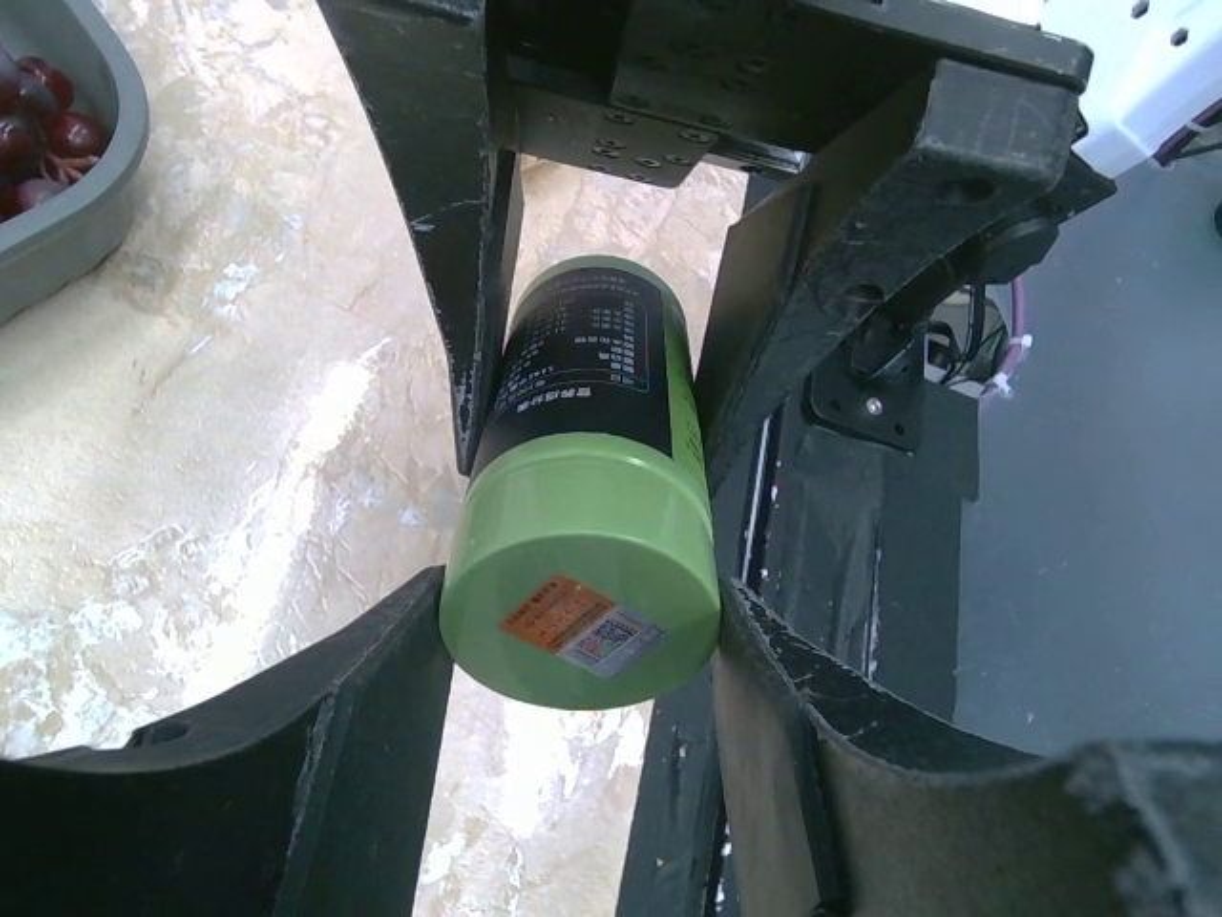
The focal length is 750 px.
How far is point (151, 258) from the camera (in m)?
0.312
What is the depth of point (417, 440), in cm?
32.5
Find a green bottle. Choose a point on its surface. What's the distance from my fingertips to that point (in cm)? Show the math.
Where the fingertips would meet: at (581, 587), depth ≈ 14.8 cm
Green bottle: at (579, 597), depth ≈ 12.4 cm
Forward = object depth - fingertip depth = 12.4 - 14.8 = -2.4 cm
Right of the fingertips ≈ 0.1 cm
Down from the fingertips ≈ -0.2 cm
Distance = √(forward² + right² + down²) = √((-2.4)² + 0.1² + (-0.2)²) = 2.4 cm
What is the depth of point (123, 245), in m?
0.310
